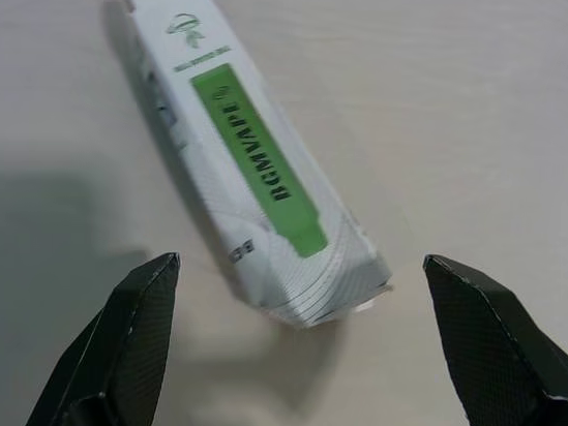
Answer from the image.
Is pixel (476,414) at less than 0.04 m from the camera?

No

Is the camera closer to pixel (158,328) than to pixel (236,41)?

Yes

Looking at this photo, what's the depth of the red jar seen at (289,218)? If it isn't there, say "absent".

absent

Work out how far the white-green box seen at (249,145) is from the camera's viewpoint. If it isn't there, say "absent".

0.144 m

